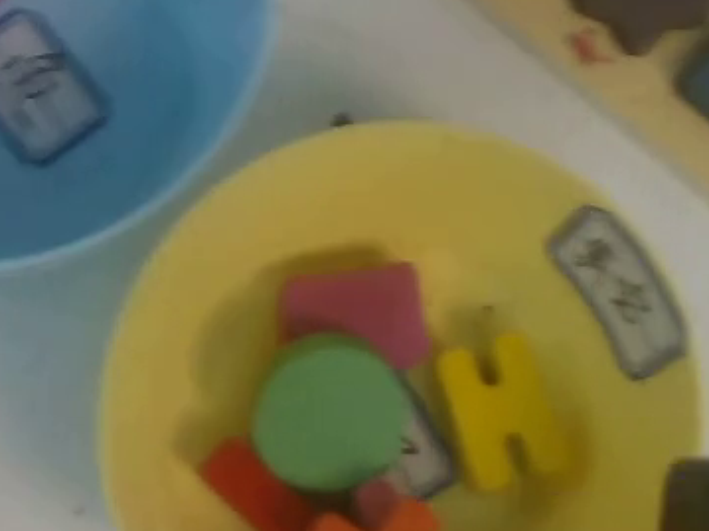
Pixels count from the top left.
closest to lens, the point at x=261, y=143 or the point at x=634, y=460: point at x=634, y=460
